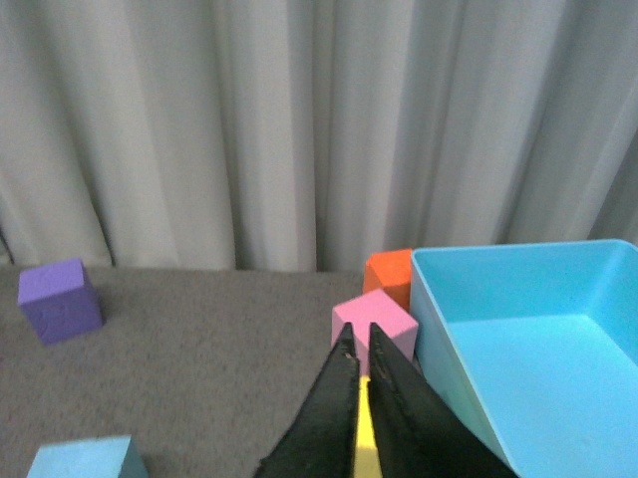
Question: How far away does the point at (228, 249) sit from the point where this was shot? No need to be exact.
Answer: About 54 centimeters.

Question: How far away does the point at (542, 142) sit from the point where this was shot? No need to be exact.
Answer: About 50 centimeters.

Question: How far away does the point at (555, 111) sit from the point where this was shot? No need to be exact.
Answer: About 47 centimeters.

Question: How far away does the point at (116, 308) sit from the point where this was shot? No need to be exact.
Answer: About 48 centimeters.

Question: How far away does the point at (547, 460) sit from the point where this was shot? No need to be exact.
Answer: About 32 centimeters.

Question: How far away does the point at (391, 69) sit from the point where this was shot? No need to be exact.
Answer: About 42 centimeters.

